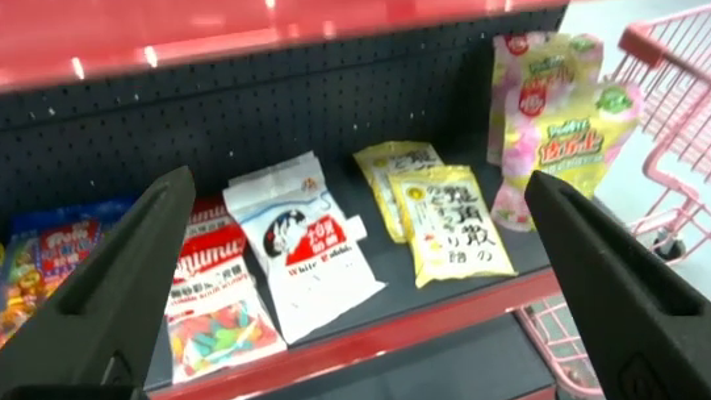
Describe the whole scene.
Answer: A dark shelf with a red front edge holds a row of colourful packets, including white, red, yellow and pink ones, in front of a black perforated back panel. Two dark gripper fingers reach in from the left and right sides of the view. A pink wire shopping cart stands on the pale floor to the right.
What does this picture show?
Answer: A gripper reaches toward a store-style shelf holding several bags of packaged sweets or snacks.
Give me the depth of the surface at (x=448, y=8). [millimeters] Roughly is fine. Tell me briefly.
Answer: 218 millimeters, roughly.
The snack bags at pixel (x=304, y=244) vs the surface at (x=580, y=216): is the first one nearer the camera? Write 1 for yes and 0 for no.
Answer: 0
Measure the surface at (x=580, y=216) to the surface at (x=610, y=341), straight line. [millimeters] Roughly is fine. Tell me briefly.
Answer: approx 31 millimeters
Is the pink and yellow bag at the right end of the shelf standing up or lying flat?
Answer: Standing up
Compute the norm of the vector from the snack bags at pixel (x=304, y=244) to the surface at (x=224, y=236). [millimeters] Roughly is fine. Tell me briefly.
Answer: Roughly 102 millimeters in a straight line.
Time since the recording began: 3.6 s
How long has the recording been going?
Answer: 3.6 s
